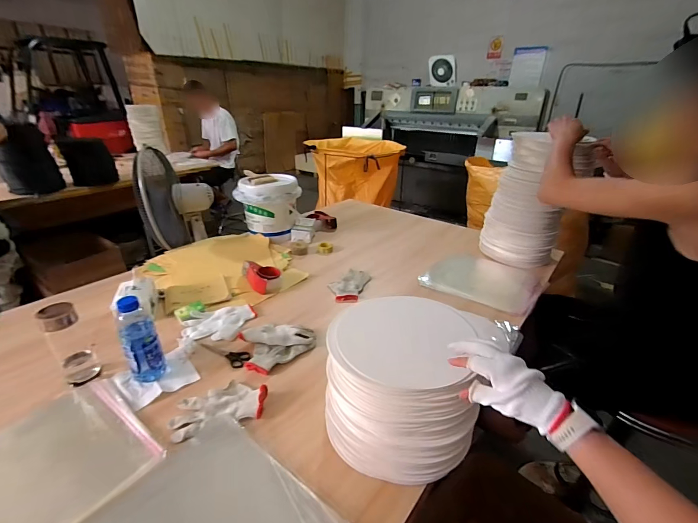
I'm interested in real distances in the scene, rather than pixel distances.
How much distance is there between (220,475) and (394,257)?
1000 mm

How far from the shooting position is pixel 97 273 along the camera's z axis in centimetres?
190.2

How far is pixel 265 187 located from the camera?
1.33 metres

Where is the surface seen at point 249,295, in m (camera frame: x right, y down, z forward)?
(-0.317, 0.108, 1.059)

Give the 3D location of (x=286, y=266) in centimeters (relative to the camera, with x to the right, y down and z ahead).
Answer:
(-23.3, 1.9, 123.2)

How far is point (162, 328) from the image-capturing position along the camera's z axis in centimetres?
89.9

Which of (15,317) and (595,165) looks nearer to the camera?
(15,317)

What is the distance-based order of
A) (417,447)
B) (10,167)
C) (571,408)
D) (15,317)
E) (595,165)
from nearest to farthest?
(571,408), (417,447), (15,317), (595,165), (10,167)

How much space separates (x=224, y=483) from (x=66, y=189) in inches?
88.13

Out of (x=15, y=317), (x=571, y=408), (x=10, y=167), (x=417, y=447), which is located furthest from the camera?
(x=10, y=167)

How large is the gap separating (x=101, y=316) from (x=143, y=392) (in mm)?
370

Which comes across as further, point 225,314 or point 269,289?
point 269,289

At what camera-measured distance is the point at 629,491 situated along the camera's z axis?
342mm

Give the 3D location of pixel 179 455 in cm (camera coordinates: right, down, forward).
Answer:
(-30.2, 34.5, 59.4)

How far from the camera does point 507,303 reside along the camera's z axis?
43.57 inches

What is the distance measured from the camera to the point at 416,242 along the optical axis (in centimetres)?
150.3

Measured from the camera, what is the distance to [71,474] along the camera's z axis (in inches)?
24.80

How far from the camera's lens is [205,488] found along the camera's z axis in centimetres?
54.5

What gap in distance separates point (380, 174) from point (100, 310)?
203.3 centimetres

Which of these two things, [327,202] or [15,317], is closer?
[15,317]

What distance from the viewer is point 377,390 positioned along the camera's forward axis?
0.50 meters

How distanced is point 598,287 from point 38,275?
356.7cm

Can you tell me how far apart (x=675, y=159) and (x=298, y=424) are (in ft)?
3.75
